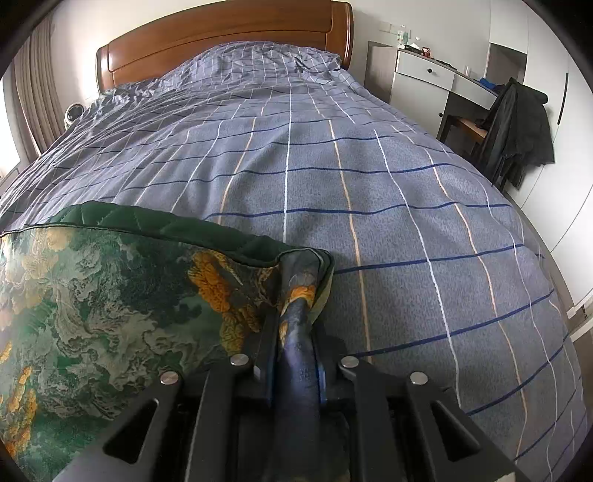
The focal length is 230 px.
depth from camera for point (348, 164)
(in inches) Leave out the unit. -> 7.1
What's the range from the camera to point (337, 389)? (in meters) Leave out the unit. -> 0.064
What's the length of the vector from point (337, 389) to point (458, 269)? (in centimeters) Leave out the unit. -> 10.6
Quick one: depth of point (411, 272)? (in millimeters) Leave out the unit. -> 117
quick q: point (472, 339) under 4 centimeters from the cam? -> No.
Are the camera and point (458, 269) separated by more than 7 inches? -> No.
